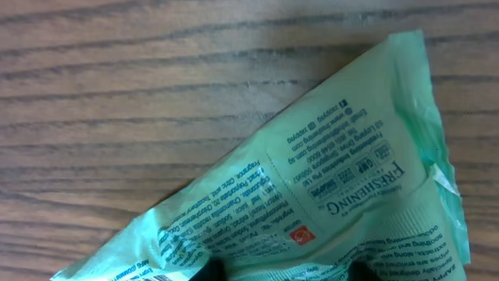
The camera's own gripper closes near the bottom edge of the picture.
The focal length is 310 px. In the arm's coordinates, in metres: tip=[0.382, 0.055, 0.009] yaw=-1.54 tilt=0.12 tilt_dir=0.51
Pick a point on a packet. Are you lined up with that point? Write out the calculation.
Packet: pixel (329, 194)
Where the gripper would land: (290, 262)
Gap right in the picture: about 0.012 m
Gap up in the picture: about 0.025 m
Picture right, in the arm's axes = (cos(yaw), sin(yaw)) = (cos(-1.54), sin(-1.54)) = (0.031, -1.000)
Picture up, in the arm's axes = (-sin(yaw), cos(yaw)) = (1.000, 0.031)
Move = gap right * picture right + gap up * picture up = 0.012 * (0.031, -1.000) + 0.025 * (1.000, 0.031) = (0.025, -0.011) m
Goal = tip + move = (0.382, 0.055) + (0.025, -0.011) = (0.407, 0.044) m
Distance to move = sqrt(0.025^2 + (-0.011)^2) = 0.027 m
Lined up (within 0.02 m)? 0.027 >= 0.02, so no
